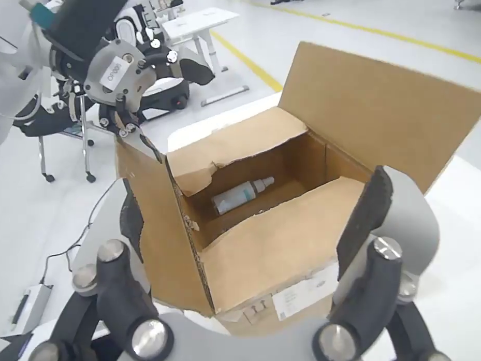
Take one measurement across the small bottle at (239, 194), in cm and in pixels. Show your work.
Physical span ≈ 13.2 cm
Endpoints: (215, 206), (273, 178)
Span in the image = √((273 − 215)² + (206 − 178)²) = 64 px
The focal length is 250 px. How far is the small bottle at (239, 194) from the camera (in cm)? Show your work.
Distance = focal length × physical span ÷ span in the image = 250 × 13.2 ÷ 64 = 51.6 cm
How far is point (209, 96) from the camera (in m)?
2.426
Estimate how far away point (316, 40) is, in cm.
286.9
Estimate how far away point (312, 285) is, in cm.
26.7
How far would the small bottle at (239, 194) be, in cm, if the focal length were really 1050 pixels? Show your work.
Distance = focal length × physical span ÷ span in the image = 1050 × 13.2 ÷ 64 = 216.6 cm
